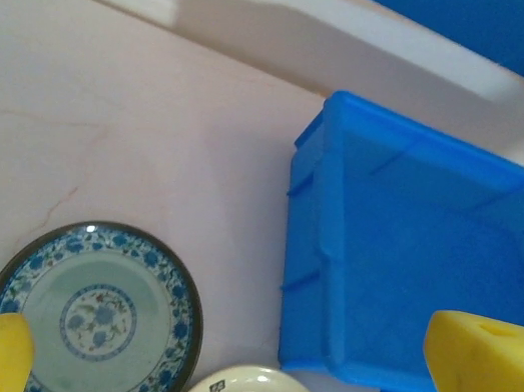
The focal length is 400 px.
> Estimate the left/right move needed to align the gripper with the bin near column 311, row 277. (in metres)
Right by 0.065 metres.
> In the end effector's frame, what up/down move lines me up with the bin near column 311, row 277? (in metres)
Down by 0.120 metres.
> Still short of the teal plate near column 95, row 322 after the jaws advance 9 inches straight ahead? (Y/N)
N.
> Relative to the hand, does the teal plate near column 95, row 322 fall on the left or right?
Left.
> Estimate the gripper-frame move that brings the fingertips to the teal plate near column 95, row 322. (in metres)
Left by 0.094 metres, then down by 0.140 metres, then forward by 0.144 metres.
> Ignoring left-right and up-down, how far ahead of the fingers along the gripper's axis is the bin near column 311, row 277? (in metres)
0.170 metres.
